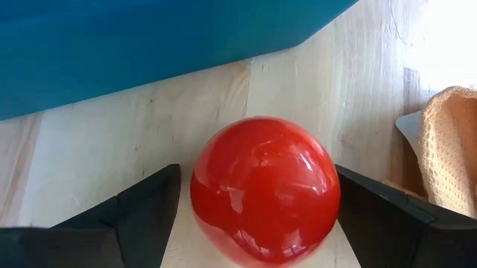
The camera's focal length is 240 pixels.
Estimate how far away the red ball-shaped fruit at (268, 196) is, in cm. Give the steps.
Physical size ≈ 5.1 cm
Edges: (211, 138), (318, 246)
Size in pixels = √((318 - 211)² + (246 - 138)²) = 152 px
Distance = focal length · physical size / size in pixels = 240 · 5.1 / 152 = 8.1 cm
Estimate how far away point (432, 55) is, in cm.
14.0
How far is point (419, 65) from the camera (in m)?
0.138
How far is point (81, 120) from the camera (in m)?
0.108
